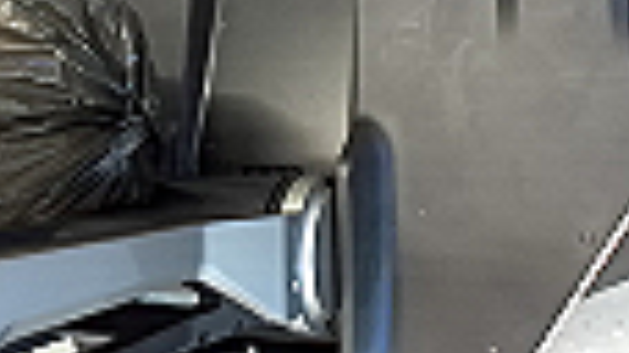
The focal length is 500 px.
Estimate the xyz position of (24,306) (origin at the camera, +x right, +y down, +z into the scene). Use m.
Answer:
(-0.110, 0.049, 0.200)

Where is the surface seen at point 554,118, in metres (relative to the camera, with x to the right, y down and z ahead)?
(0.182, -0.044, 0.366)

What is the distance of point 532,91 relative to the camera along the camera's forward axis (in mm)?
373

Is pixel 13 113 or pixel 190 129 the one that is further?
pixel 190 129

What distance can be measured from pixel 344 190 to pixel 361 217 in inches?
1.01

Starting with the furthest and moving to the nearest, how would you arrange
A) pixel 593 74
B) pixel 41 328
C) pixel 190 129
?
pixel 190 129 → pixel 593 74 → pixel 41 328

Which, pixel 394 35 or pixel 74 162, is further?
pixel 394 35

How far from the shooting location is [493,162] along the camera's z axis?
379mm

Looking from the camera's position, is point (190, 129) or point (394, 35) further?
point (190, 129)

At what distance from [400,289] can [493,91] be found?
0.173 metres

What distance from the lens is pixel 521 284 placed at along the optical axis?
1.197 ft

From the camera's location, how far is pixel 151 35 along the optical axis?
21.17 inches

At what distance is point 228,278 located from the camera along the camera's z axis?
1.007 ft

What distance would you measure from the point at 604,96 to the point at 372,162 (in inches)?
7.06

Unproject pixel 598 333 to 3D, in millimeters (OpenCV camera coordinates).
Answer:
(353, 196, 615)

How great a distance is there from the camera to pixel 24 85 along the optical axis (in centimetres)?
30.6

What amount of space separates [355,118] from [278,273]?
151 millimetres

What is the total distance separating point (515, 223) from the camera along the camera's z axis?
37.0 cm

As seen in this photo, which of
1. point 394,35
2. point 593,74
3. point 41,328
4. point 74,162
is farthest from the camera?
point 394,35

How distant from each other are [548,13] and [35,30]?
14.12 inches

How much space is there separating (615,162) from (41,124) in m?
0.386

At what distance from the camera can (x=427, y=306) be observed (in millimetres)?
385

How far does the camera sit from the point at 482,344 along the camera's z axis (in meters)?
0.372
